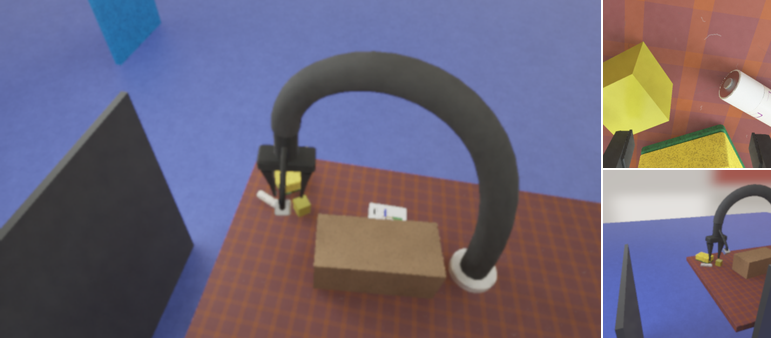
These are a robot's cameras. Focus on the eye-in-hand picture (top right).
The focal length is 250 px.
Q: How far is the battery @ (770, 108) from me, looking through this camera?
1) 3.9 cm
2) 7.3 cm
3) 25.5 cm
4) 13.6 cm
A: 4
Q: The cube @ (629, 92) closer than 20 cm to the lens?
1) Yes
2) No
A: 1
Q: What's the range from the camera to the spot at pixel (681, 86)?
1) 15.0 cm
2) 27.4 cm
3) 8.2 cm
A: 1
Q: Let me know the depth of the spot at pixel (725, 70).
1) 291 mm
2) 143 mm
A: 2
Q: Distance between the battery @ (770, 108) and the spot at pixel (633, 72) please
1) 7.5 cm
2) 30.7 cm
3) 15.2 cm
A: 1
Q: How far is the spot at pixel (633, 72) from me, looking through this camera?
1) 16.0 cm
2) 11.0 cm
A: 2
